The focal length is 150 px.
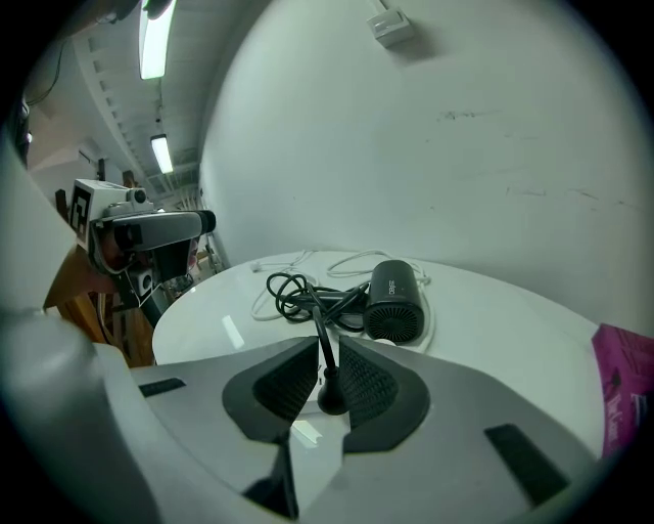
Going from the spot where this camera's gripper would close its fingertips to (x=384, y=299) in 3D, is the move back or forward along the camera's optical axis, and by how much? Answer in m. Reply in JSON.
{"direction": "forward", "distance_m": 0.046}

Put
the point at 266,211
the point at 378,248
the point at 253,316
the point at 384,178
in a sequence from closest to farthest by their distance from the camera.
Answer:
the point at 253,316 → the point at 384,178 → the point at 378,248 → the point at 266,211

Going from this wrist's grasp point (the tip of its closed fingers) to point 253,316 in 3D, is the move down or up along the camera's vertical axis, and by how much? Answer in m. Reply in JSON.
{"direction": "down", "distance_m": 0.059}

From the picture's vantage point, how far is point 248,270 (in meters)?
0.547

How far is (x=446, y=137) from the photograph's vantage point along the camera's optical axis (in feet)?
0.696

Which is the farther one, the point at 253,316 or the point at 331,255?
the point at 331,255

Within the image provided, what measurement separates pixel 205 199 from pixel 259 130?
2833 millimetres

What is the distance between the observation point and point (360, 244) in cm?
47.5

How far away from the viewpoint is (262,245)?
1.067m

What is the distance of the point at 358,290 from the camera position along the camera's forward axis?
7.79 inches

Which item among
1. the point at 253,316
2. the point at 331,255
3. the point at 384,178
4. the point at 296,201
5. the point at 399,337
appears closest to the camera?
the point at 399,337

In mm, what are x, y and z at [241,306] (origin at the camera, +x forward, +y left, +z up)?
(327, 205, -107)

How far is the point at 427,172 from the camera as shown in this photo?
0.270m

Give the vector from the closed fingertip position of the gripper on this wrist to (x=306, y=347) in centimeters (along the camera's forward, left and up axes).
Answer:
(-1.8, 0.7, -0.1)

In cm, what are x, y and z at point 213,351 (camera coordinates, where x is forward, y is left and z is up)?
(20.9, 20.1, -15.8)

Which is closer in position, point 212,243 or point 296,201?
point 296,201

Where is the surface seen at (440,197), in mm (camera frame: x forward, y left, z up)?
(272, -236, 134)

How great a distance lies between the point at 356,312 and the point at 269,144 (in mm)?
775

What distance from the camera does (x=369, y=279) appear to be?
1.075 ft

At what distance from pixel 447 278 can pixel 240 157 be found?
122.3 centimetres

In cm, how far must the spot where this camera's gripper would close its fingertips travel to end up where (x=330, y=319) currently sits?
10.3

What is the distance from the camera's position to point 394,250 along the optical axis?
0.399m

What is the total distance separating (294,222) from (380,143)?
0.470m

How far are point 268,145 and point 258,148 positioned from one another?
0.119m

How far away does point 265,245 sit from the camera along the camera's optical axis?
3.365ft

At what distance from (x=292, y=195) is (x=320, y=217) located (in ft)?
0.578

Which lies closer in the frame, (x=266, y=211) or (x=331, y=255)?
(x=331, y=255)
